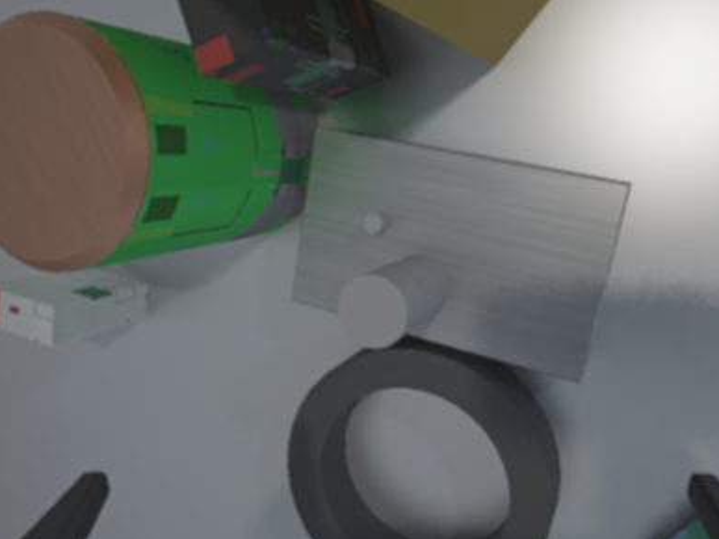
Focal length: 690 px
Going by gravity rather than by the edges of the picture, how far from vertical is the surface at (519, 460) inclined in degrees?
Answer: ~90°
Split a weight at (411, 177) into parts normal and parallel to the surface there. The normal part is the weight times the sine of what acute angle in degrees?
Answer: ~90°
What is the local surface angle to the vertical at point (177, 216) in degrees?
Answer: ~0°
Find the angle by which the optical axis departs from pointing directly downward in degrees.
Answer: ~25°
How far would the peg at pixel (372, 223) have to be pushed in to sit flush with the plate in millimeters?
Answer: ~10 mm
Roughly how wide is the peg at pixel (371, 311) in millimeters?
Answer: ~22 mm
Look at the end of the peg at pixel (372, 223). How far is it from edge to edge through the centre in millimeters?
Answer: ~7 mm
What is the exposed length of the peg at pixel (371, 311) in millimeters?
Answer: ~45 mm
